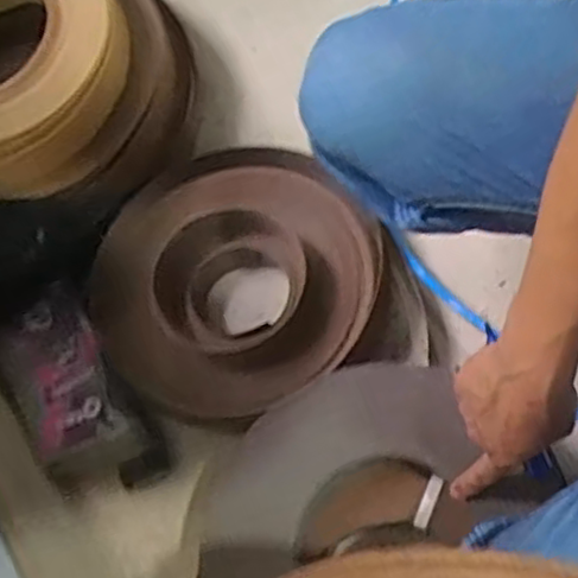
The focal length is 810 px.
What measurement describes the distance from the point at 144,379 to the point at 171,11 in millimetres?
407

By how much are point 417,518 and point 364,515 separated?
4.6 centimetres

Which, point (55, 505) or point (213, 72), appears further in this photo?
point (213, 72)

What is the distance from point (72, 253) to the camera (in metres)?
0.81

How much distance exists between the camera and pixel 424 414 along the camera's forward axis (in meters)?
0.68

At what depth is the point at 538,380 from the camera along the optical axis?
0.51 metres

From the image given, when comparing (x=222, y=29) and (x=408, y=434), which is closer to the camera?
(x=408, y=434)

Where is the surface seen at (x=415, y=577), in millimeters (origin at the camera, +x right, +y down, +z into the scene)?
(52, 118, 327)

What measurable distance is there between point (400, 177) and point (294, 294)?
26.3cm

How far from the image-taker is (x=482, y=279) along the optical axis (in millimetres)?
817

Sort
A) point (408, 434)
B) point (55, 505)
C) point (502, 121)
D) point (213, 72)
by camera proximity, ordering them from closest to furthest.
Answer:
point (502, 121), point (408, 434), point (55, 505), point (213, 72)

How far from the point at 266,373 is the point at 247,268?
13.4 centimetres

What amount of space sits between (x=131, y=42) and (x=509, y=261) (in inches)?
16.66

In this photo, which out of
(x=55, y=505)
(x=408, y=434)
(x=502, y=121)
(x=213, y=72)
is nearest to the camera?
(x=502, y=121)

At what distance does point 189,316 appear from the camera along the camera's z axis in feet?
2.71

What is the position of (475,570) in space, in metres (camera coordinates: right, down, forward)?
(0.075, 0.113, 0.316)

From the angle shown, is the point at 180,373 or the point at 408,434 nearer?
the point at 408,434

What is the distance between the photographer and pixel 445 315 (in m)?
0.79

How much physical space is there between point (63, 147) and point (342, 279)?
0.28 m

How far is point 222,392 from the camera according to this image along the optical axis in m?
0.78

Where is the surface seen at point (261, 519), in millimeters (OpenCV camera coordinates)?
(-20, 191, 684)

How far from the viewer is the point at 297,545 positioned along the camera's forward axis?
0.70 meters

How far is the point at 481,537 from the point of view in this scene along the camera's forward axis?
52.4 centimetres
